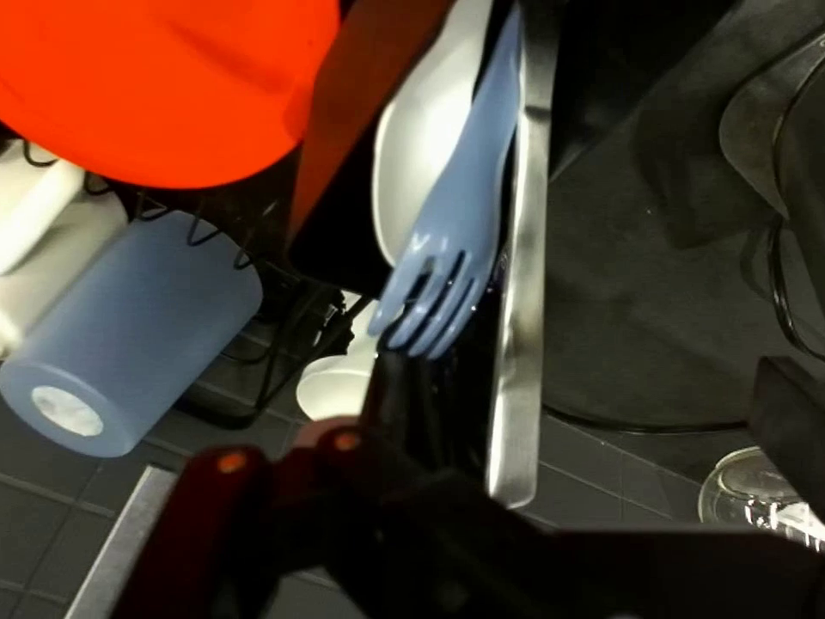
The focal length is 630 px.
- Would the horizontal pixel coordinate of the centre be larger than that of the blue cup?
- yes
- After spinning the image half a turn, is the blue cup on the left-hand side?
- no
